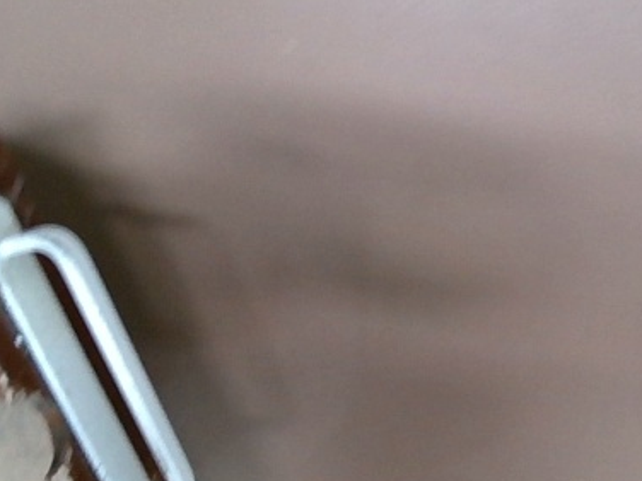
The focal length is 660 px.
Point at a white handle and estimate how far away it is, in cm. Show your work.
Position in the image: (2, 243)
Opposite edges: (43, 375), (126, 331)
Span in pixels = √((126 − 43)² + (375 − 331)²) = 94 px
Real span ≈ 4.4 cm
Depth = focal length × real span ÷ span in pixels = 660 × 4.4 ÷ 94 = 30.9 cm
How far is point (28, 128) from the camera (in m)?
0.46
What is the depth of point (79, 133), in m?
0.46
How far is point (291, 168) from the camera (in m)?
0.46
